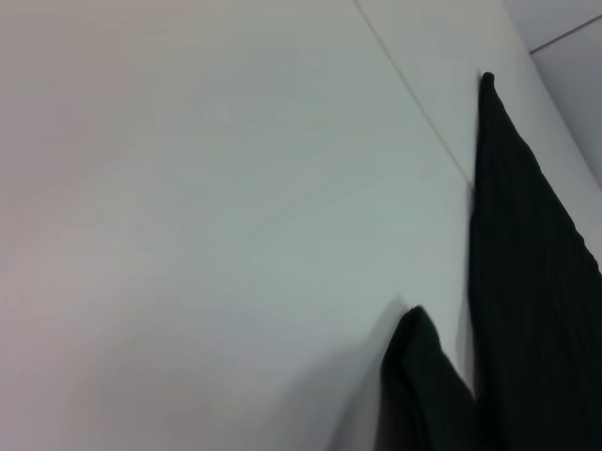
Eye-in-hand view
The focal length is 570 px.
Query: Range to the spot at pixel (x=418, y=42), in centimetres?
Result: ~48.4 centimetres
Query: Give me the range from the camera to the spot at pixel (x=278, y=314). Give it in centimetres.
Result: ~21.7 centimetres
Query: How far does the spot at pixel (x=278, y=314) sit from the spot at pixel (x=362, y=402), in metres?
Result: ~0.057 metres
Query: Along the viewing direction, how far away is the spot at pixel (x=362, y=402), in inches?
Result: ~9.4 inches
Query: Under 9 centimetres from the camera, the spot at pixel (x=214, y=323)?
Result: nope
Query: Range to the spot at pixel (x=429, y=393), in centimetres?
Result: ~28.2 centimetres
